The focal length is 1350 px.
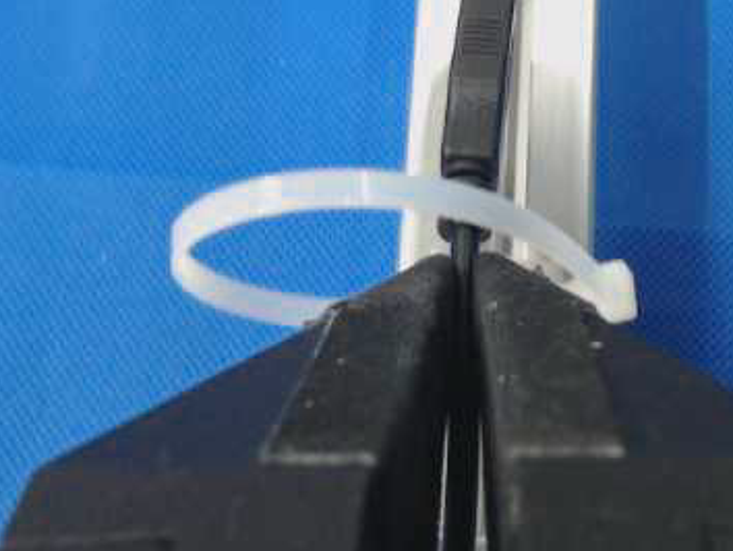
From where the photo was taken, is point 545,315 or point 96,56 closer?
point 545,315

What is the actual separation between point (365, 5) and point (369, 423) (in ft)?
0.555

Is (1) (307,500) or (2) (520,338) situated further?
(2) (520,338)

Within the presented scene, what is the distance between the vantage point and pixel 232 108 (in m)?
0.244

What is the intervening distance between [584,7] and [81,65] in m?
0.094

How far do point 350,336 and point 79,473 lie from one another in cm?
3.8

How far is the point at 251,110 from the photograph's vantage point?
24.3 cm

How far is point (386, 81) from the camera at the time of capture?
0.798 feet

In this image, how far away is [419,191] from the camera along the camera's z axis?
6.53 inches

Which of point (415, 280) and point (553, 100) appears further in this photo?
point (553, 100)

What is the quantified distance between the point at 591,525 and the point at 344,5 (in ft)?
0.614

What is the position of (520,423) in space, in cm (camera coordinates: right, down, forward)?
(1.0, 1.0, 9.0)

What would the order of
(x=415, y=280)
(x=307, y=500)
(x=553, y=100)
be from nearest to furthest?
(x=307, y=500) → (x=415, y=280) → (x=553, y=100)

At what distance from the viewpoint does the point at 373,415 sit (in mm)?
93

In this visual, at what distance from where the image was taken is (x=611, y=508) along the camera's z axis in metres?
0.076

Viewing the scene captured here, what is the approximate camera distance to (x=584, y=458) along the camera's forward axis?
0.269ft

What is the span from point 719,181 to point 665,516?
165mm

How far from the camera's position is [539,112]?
211 millimetres

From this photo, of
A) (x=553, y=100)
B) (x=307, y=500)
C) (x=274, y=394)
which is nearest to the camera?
(x=307, y=500)

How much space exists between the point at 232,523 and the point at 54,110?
18.2 centimetres

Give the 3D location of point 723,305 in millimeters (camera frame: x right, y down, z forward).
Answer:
(60, 5, 223)

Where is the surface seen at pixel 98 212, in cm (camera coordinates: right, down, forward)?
(-4.6, -1.1, 23.8)

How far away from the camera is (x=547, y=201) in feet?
0.672
